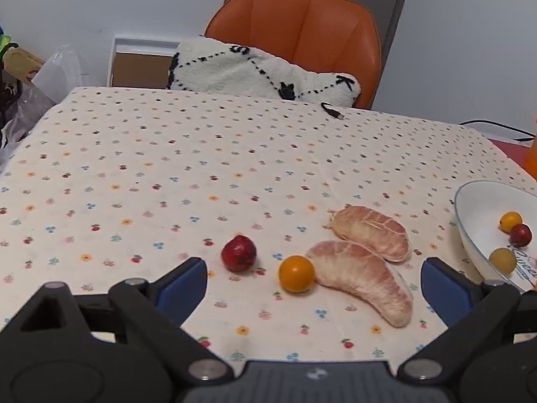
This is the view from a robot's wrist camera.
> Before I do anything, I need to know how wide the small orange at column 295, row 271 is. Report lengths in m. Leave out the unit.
0.024
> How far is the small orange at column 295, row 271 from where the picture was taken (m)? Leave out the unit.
0.238
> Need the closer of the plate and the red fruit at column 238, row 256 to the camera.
red fruit
